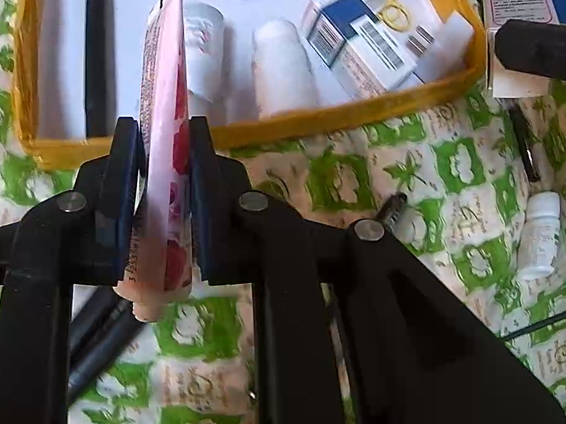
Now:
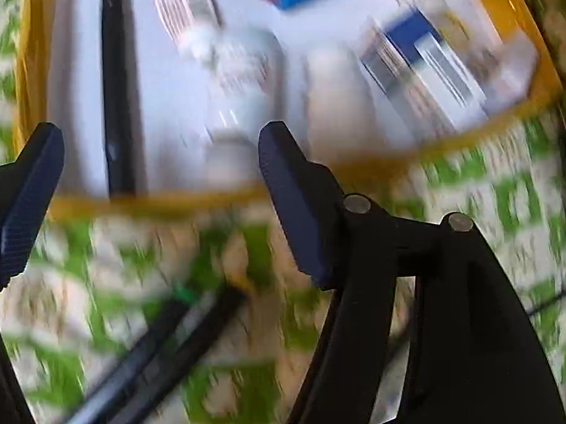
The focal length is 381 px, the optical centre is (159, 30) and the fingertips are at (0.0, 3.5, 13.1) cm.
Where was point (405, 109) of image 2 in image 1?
[343, 76]
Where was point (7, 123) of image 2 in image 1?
[3, 87]
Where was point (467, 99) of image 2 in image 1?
[399, 67]
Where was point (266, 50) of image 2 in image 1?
[207, 22]
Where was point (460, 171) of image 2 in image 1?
[398, 132]
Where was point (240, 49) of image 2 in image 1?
[187, 23]
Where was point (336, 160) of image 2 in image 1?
[277, 115]
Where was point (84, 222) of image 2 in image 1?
[67, 166]
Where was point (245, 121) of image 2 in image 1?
[197, 78]
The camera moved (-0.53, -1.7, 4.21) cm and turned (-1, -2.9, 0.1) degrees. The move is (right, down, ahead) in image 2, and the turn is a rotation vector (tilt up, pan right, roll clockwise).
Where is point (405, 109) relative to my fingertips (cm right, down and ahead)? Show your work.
Match in image 1: (343, 76)
Lens distortion: too large to triangulate
Estimated depth ~ 17.3 cm
Right of the camera ~ 13.4 cm
Down from the camera ~ 4.3 cm
From the fingertips = (right, down, depth) - fingertips = (13.4, 4.3, 17.3) - (0.0, 3.5, 13.1) = (13.4, 0.8, 4.2) cm
Between the fingers? no
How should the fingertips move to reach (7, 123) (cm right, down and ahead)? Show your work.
Match in image 1: (3, 87)
Lens distortion: large, but it has little effect on this depth
Corrected for the turn = (3, 87) rotated by (1, 2.9, -0.1) degrees = (26, 79)
Shift in y = 79 - 123 = -44 px
Pixels from centre = 79 - 30 = 49 px
Depth = (focal length * move down - pixels from centre * move ahead) / shift = (381 * (-1.7) - 49 * 4.21) / (-44) = (-647.7 - 206.29) / (-44) = -853.99 / (-44) = 19.4 cm
Right of the camera ~ -8.4 cm
Down from the camera ~ 5.2 cm
From the fingertips = (right, down, depth) - fingertips = (-8.4, 5.2, 19.4) - (0.0, 3.5, 13.1) = (-8.4, 1.7, 6.3) cm
Between the fingers? no
